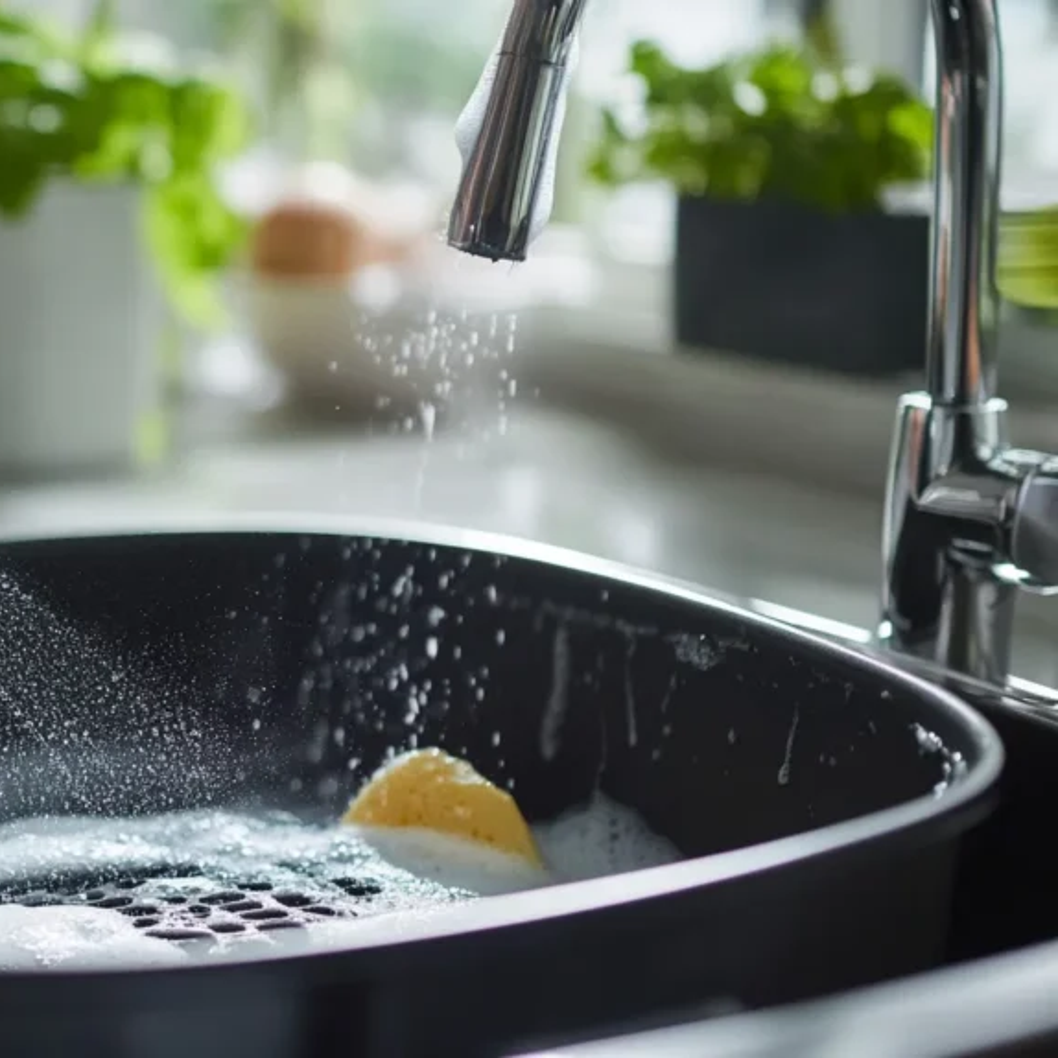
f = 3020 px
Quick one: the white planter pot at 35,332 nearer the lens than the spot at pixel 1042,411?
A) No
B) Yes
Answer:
A
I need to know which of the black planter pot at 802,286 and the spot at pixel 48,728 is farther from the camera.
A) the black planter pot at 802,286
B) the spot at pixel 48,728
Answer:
A
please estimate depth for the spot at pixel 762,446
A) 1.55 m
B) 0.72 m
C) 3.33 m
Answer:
A
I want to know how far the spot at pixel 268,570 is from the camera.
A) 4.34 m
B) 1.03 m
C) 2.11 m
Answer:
B
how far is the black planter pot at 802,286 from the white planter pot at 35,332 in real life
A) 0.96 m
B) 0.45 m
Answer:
B
